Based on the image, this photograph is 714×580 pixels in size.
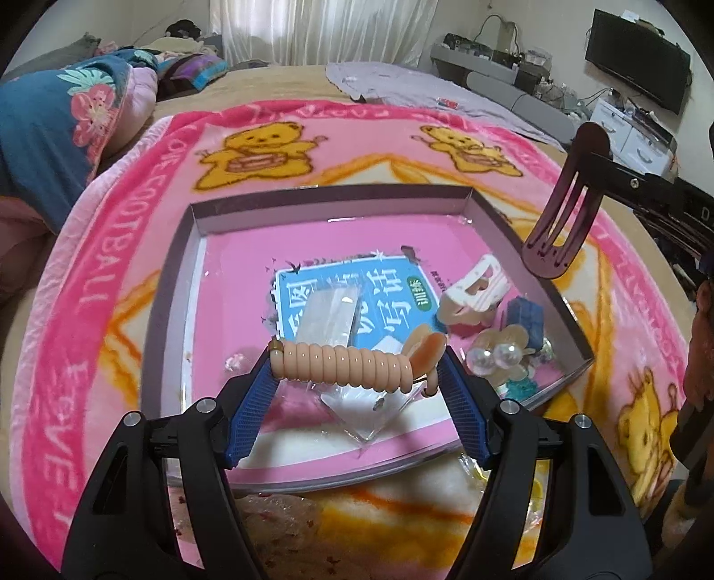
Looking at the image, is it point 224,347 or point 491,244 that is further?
point 491,244

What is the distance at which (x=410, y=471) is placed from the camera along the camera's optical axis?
134 millimetres

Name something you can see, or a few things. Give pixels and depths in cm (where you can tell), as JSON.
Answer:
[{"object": "box", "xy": [179, 285], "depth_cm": 18.2}, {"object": "mesh bow", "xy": [286, 517]}]

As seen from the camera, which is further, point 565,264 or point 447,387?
point 565,264

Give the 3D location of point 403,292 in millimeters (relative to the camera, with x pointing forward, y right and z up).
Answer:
(215, 37, -6)

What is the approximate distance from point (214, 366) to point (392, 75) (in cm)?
137.4

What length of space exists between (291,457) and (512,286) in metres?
0.238

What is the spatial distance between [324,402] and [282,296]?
3.48 inches

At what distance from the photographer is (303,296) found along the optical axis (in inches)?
8.06

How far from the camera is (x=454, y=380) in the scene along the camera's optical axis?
0.092m

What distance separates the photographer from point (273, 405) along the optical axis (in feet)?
0.497

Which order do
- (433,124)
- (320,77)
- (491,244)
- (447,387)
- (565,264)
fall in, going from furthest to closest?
(320,77) > (433,124) > (491,244) > (565,264) > (447,387)

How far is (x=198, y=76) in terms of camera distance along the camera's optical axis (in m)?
0.707

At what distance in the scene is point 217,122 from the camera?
40.7 cm

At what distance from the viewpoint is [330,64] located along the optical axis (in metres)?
1.109

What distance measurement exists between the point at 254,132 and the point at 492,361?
479mm

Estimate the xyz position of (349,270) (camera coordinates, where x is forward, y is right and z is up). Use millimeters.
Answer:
(224, -6, 11)

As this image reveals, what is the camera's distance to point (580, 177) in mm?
113
